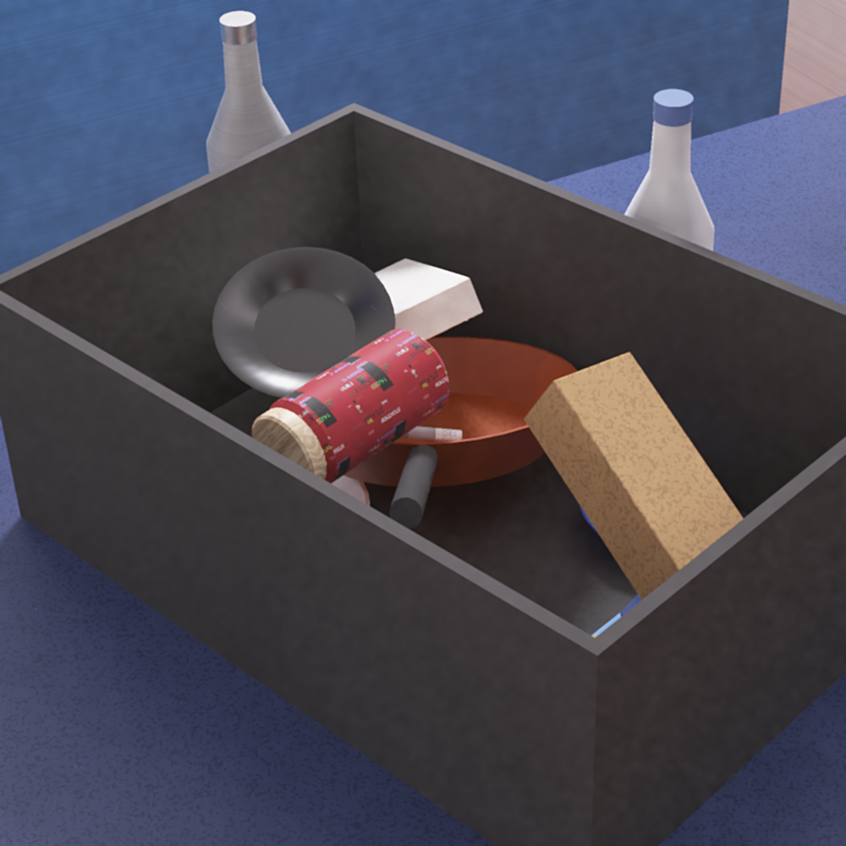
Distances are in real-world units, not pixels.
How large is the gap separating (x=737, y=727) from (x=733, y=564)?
0.158 metres

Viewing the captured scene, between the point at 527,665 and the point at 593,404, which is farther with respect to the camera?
the point at 593,404

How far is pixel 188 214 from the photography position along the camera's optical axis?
1.514 m

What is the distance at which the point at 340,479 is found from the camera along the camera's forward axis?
59.69 inches

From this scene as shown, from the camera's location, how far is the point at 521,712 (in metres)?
1.133

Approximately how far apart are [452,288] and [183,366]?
25.8 cm

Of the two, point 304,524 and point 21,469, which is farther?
point 21,469

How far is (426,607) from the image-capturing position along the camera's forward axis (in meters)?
1.155

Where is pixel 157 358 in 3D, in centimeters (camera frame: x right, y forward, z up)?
(-22.1, 155.4, 5.4)

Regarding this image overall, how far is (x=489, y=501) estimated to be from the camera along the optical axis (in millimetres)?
1516

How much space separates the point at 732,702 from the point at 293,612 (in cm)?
30.2

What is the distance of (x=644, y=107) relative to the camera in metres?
2.232

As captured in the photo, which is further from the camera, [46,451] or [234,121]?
[234,121]

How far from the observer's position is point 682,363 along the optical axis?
146.7cm

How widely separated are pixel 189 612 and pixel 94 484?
0.397 ft

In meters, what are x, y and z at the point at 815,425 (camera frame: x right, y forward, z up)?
(0.294, 1.397, -0.002)

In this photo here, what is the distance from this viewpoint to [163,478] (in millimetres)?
1320
